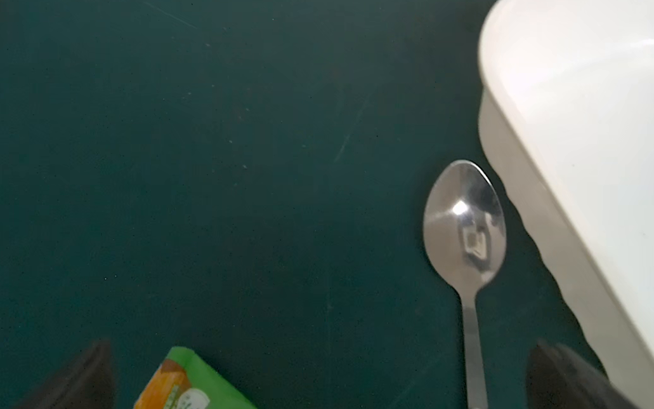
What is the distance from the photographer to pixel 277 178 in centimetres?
22.8

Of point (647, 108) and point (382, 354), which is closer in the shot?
point (382, 354)

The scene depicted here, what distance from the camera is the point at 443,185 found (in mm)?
198

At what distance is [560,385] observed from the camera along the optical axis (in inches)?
3.56

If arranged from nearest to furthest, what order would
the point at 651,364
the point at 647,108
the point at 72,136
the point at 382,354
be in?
the point at 651,364
the point at 382,354
the point at 647,108
the point at 72,136

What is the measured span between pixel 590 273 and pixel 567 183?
79 millimetres

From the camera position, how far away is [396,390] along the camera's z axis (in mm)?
187

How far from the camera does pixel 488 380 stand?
7.23 inches

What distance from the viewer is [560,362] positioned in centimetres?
9.1

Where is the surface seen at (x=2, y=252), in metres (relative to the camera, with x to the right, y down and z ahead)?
(-0.171, 0.022, 0.232)

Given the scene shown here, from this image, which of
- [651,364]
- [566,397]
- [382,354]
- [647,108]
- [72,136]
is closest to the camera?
[566,397]

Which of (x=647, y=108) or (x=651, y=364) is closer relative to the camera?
(x=651, y=364)

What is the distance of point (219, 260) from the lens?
8.52 inches

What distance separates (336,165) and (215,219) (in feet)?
0.222

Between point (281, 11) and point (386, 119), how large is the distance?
107mm

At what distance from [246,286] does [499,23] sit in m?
0.158

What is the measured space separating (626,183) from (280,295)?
6.77 inches

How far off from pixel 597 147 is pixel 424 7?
125 mm

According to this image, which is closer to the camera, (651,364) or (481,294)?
(651,364)

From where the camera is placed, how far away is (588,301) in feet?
0.519

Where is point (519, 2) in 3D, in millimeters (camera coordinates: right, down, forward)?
(84, -82, 173)

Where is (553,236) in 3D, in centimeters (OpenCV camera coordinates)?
(8.6, 1.0, 16.5)

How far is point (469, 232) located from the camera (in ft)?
0.623
